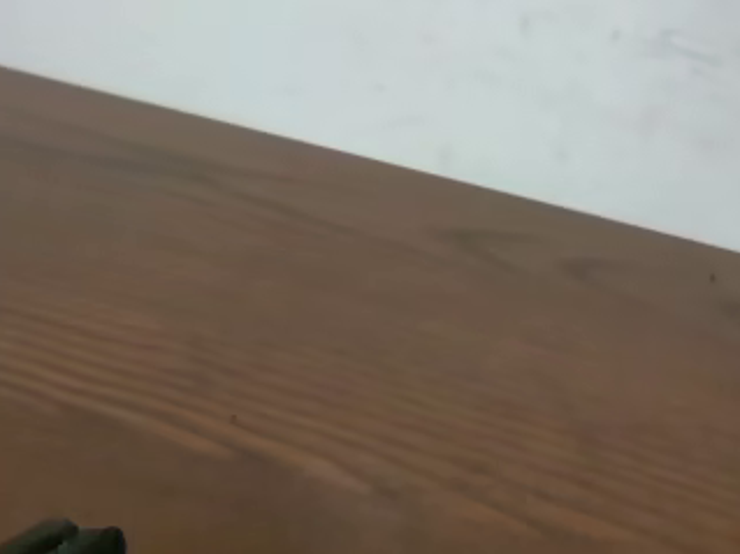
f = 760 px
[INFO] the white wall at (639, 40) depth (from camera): 53 centimeters
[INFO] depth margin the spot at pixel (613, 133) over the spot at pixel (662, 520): 24 centimeters
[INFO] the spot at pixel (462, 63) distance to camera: 57 centimeters
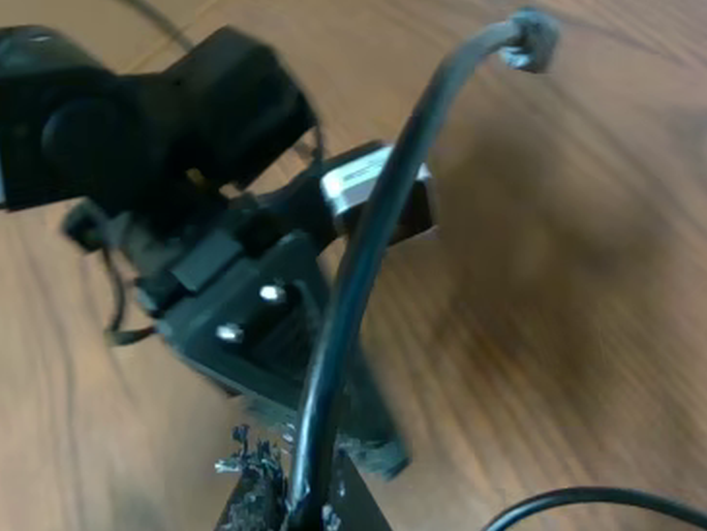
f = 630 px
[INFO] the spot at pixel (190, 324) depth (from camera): 23 centimeters
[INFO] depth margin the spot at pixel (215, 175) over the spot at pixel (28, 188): 6 centimeters
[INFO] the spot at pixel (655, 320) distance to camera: 38 centimeters
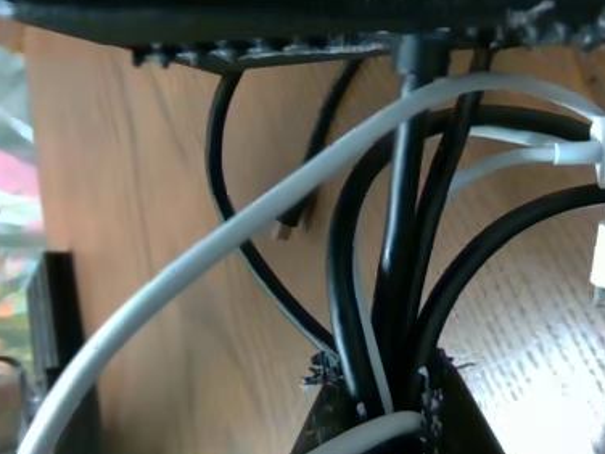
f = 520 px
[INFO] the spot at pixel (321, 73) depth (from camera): 23 centimeters
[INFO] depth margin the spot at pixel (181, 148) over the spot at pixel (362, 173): 24 centimeters
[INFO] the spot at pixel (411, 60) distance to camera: 7 centimeters
